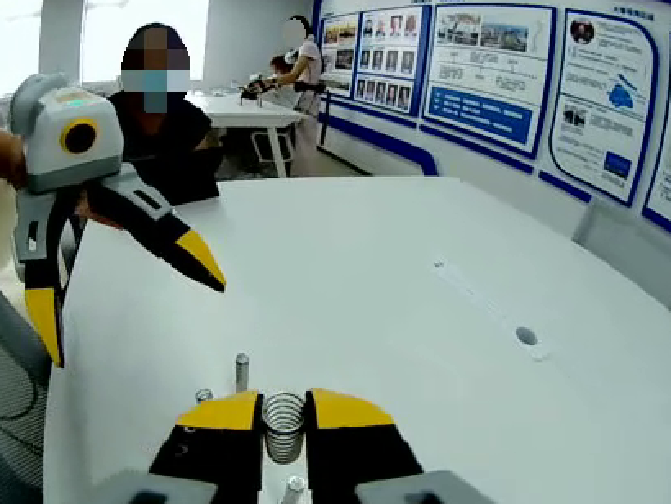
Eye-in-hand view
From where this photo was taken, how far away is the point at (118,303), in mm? Around 375 millimeters.
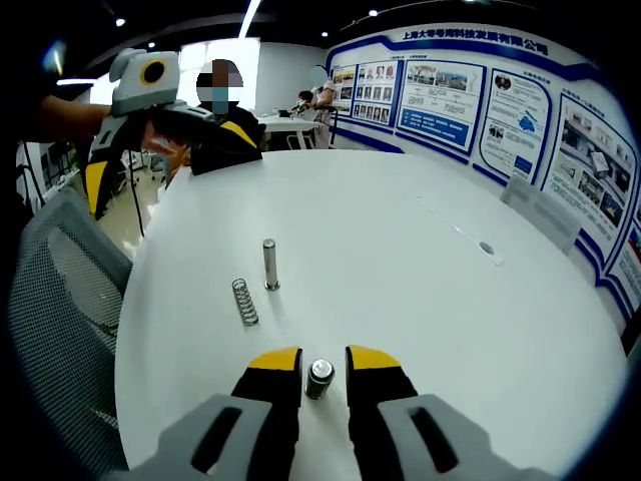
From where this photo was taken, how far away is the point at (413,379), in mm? Around 148 millimeters.
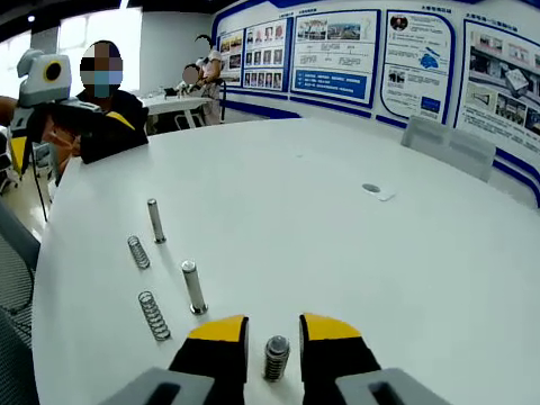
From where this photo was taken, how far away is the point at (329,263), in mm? Around 264 millimeters.
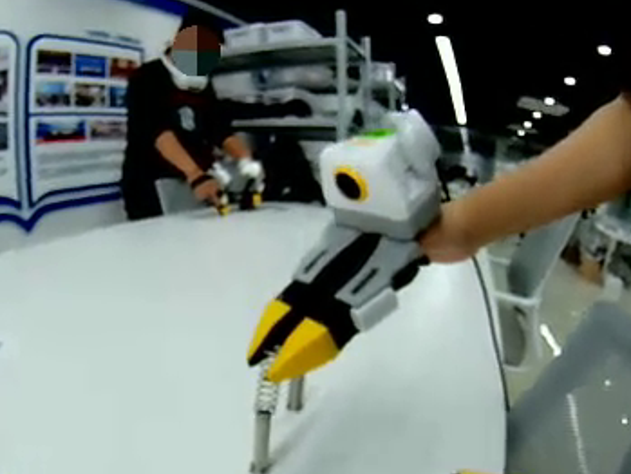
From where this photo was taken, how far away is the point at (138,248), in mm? Around 890 millimeters.
